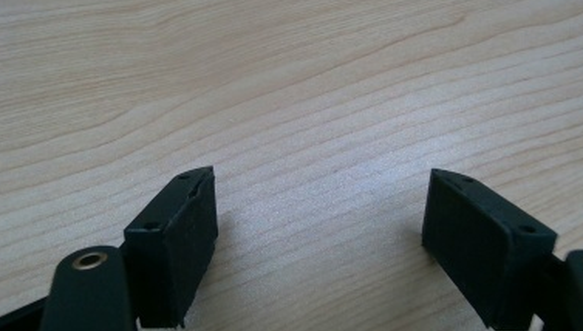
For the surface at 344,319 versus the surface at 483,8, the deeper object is the surface at 483,8.
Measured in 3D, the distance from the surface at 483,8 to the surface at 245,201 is 15.2 cm.
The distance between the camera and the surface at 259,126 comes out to 12.8 cm.
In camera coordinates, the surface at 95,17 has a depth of 16.1 cm.
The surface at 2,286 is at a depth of 9.6 cm.
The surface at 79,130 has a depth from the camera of 12.6 cm.
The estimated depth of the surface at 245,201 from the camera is 11.1 cm.
